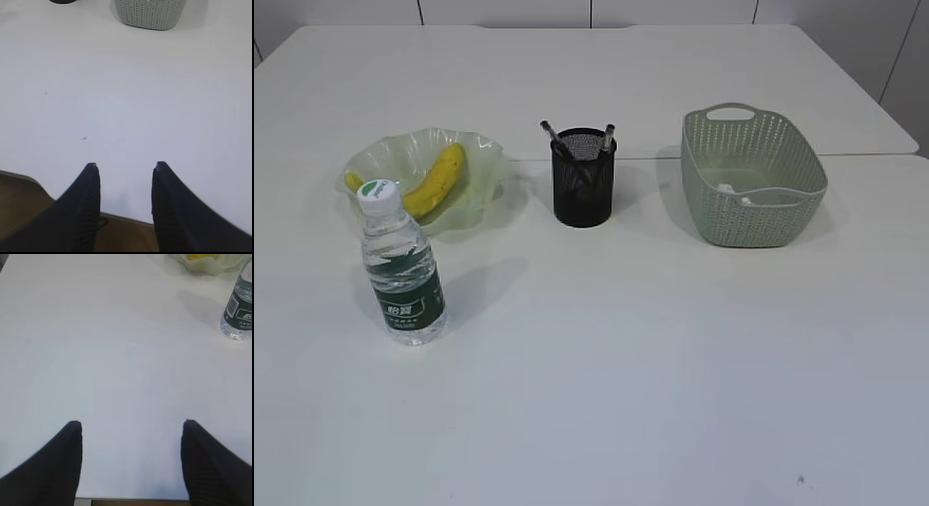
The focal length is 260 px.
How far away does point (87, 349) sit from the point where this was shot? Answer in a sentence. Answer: The estimated depth of point (87, 349) from the camera is 42.3 cm.
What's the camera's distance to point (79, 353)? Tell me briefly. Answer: Judging by eye, point (79, 353) is 41.9 cm from the camera.
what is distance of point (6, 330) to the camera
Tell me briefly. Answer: Point (6, 330) appears at a camera distance of 44.5 cm.
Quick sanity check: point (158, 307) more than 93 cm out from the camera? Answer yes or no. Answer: No.
